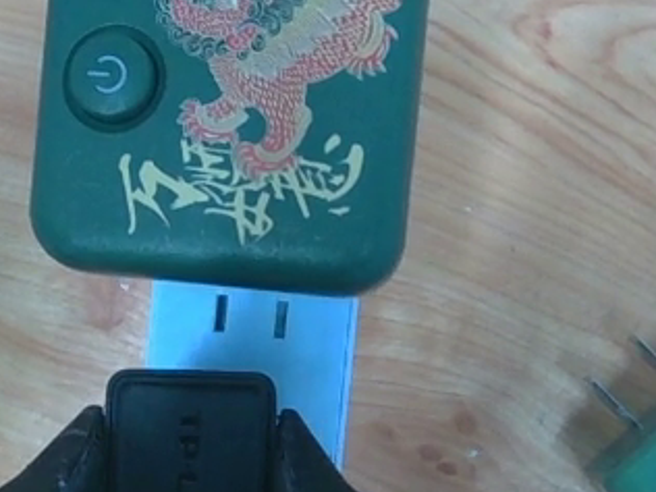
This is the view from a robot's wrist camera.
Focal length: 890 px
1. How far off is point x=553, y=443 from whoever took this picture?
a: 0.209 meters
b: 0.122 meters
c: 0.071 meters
a
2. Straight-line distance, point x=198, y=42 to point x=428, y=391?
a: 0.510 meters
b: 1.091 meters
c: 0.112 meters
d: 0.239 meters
c
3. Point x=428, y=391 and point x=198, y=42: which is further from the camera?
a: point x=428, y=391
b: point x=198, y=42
a
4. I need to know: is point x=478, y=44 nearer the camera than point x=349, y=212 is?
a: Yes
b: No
b
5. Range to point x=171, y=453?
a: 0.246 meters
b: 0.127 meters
b
